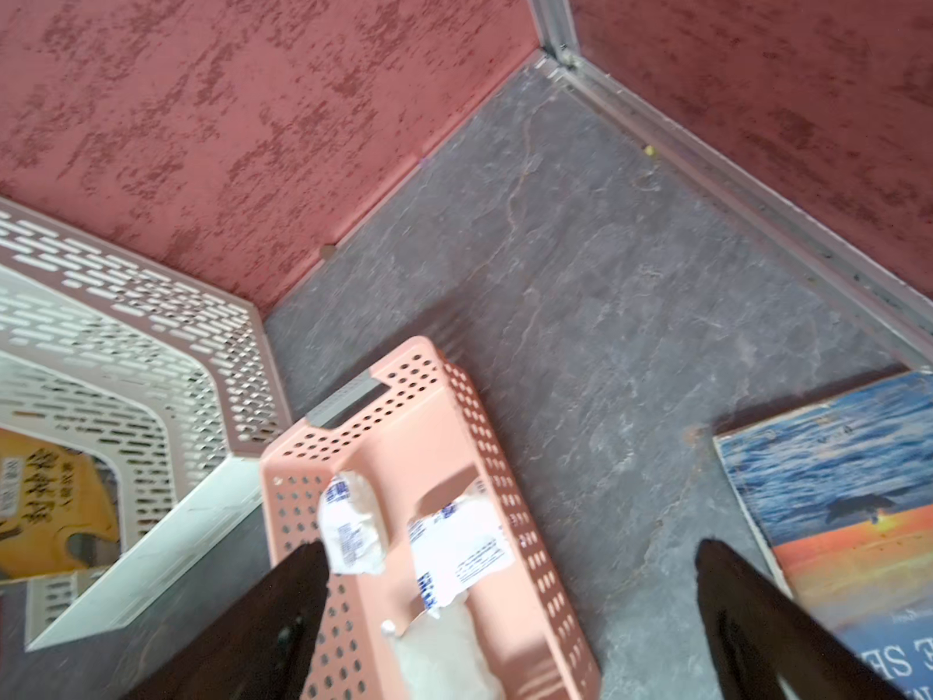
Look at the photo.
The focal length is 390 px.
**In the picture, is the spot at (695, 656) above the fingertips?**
no

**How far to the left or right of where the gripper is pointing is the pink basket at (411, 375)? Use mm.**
92 mm to the left

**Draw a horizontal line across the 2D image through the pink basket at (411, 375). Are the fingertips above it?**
no

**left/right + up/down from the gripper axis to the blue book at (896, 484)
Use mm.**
252 mm to the right and 101 mm down

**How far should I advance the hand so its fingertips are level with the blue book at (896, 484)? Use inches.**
5.0 in

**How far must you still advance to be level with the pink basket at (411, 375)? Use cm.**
26.1 cm

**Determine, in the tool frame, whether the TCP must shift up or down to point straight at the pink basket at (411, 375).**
down

